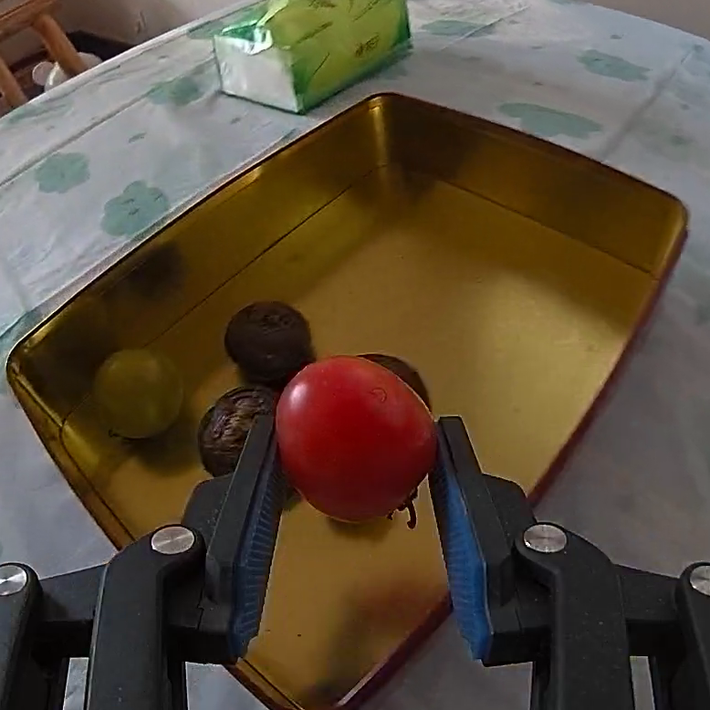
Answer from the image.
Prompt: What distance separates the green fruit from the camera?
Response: 197 mm

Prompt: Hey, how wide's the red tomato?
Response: 31 mm

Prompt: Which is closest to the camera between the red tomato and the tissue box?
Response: The red tomato

